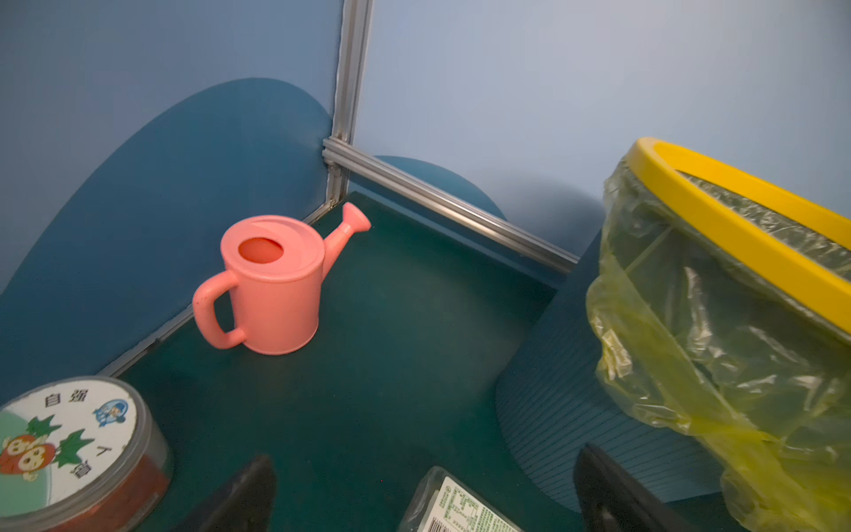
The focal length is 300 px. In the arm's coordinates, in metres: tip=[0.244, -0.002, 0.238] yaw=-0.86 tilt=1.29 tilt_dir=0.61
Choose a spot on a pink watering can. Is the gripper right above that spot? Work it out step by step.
Pink watering can: at (273, 300)
Going straight down, the gripper lands: below the picture
Gap right in the picture: about -0.099 m
Gap up in the picture: about 0.173 m
Picture right, in the arm's axes = (cos(yaw), sin(yaw)) = (cos(-0.86), sin(-0.86)) = (0.652, -0.758)
Picture up, in the arm's axes = (-sin(yaw), cos(yaw)) = (0.758, 0.652)
Move = gap right * picture right + gap up * picture up = -0.099 * (0.652, -0.758) + 0.173 * (0.758, 0.652) = (0.067, 0.188) m
Goal = tip + move = (0.244, -0.002) + (0.067, 0.188) = (0.311, 0.186) m
Length of the move = sqrt(0.067^2 + 0.188^2) = 0.200 m
Lined up (within 0.02 m)? 0.200 >= 0.02, so no
